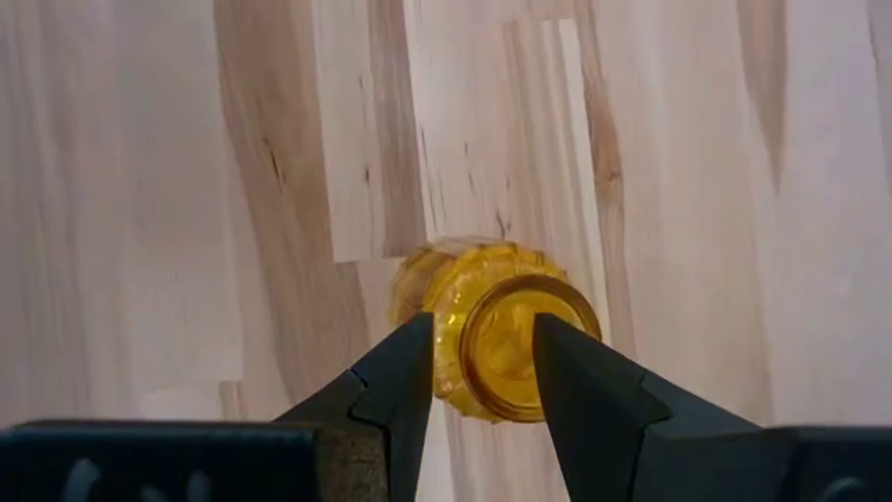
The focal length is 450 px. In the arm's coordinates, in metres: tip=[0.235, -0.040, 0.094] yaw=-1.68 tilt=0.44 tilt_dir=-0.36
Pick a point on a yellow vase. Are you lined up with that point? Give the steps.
Yellow vase: pixel (481, 280)
Where the gripper would land: (490, 333)
Offset right in the picture ~ -0.001 m
Offset up in the picture ~ 0.013 m
Picture right, in the arm's axes = (cos(yaw), sin(yaw)) = (cos(-1.68), sin(-1.68)) = (-0.109, -0.994)
Picture up, in the arm's axes = (-sin(yaw), cos(yaw)) = (0.994, -0.109)
Move = offset right * picture right + offset up * picture up = -0.001 * (-0.109, -0.994) + 0.013 * (0.994, -0.109) = (0.013, 0.000) m
Goal = tip + move = (0.235, -0.040) + (0.013, 0.000) = (0.248, -0.040) m
Length of the move = sqrt(0.013**2 + 0.000**2) = 0.013 m
Lined up (within 0.02 m)? 0.013 < 0.02, so yes
